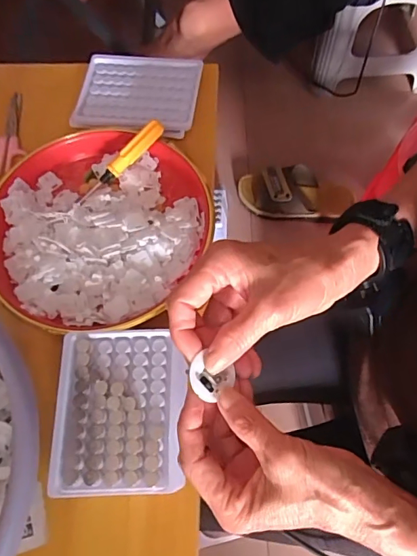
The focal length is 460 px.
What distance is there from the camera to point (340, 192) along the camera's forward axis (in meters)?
1.03

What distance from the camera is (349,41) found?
1.03m

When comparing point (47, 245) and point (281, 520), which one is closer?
point (281, 520)

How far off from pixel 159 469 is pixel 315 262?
0.20 m

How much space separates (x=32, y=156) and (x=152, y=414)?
0.29 meters

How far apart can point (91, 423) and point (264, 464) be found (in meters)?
0.17

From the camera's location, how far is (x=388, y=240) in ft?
1.00

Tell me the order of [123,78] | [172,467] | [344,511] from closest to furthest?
[344,511]
[172,467]
[123,78]

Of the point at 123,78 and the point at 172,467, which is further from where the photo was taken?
the point at 123,78

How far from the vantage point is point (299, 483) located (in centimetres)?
24.7

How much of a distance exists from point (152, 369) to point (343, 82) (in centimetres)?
98.2

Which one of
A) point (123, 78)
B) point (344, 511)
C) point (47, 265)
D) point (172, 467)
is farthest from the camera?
point (123, 78)

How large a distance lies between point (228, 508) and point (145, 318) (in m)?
0.20

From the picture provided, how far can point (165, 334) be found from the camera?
402mm

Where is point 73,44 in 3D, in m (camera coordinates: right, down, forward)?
(-0.382, -0.674, 1.419)

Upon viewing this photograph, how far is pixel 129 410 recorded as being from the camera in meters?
0.38

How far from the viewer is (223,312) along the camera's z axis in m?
0.32

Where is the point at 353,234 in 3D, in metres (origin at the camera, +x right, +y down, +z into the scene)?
(0.098, -0.028, 0.300)

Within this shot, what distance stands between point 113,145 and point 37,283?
169mm

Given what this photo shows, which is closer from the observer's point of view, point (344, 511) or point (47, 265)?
point (344, 511)

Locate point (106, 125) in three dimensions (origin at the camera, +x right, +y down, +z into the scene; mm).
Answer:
(-105, -160, 512)

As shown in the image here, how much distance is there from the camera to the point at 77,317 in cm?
42.7

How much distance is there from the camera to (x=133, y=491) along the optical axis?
35.3cm
